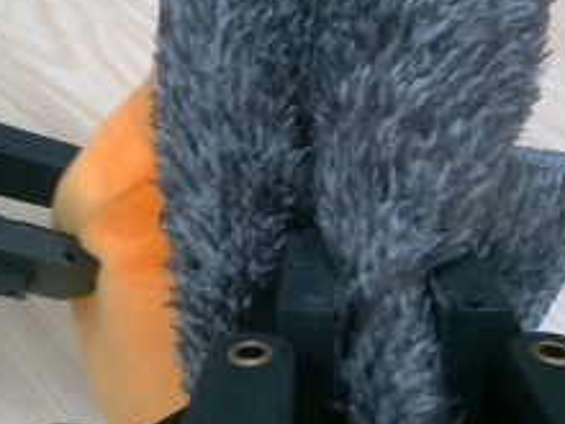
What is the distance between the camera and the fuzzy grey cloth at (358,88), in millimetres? Roughly 85 mm from the viewpoint.
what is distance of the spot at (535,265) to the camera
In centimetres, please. The depth is 12.0 cm.
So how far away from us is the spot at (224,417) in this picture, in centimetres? Around 6.0 cm.
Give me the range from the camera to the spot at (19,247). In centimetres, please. That's 16.9 cm.
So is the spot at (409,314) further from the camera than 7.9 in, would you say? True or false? false
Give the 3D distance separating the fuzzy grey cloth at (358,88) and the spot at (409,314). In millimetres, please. Just about 35 mm.
